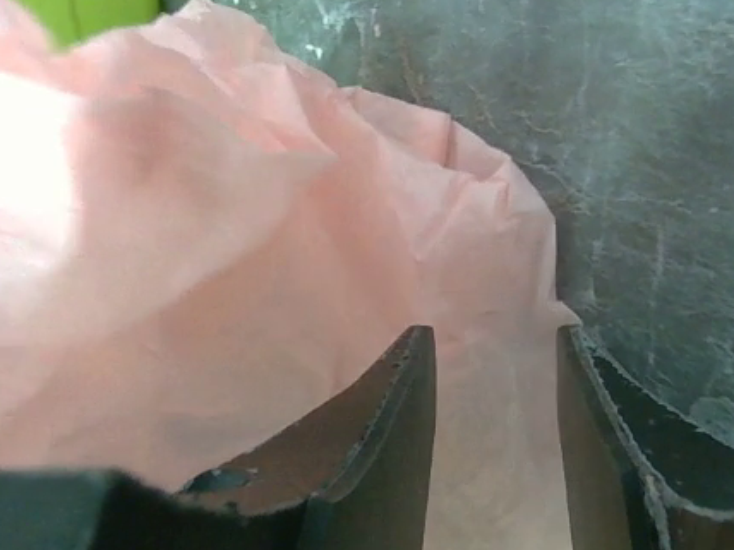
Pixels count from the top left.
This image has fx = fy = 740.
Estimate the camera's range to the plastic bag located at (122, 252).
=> Around 133 mm.
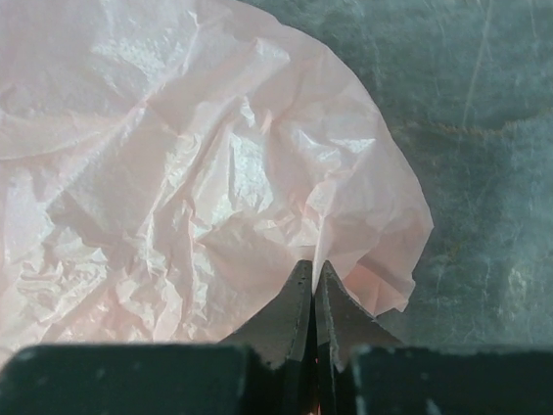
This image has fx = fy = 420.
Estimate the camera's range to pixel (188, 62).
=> Around 194 mm.
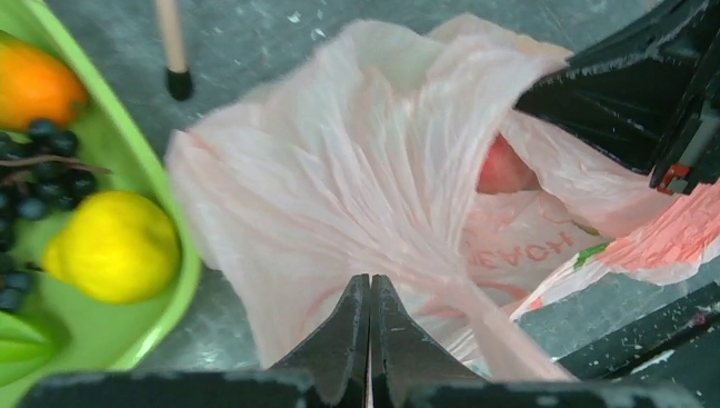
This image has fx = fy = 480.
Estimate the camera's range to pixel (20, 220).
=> Around 348 mm.
